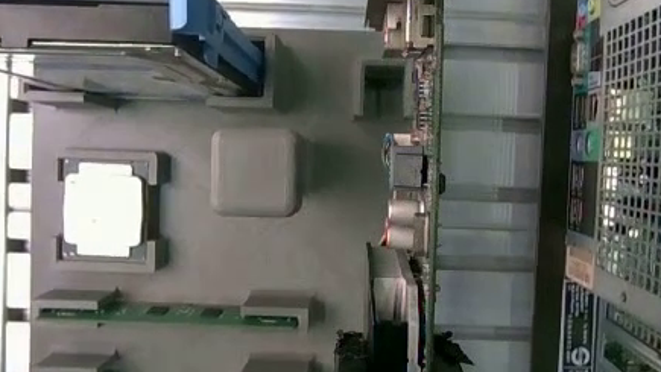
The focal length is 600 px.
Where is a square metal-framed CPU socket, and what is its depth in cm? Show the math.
Pixel: (111, 187)
Endpoints: (109, 271), (114, 151)
Size in pixels = √((114 − 109)² + (271 − 151)²) = 120 px
True size ≈ 6.5 cm
Distance from the camera = focal length × true size / size in pixels = 600 × 6.5 / 120 = 32.5 cm
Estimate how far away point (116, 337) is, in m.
0.334
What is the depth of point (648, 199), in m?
0.235
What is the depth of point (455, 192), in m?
0.340
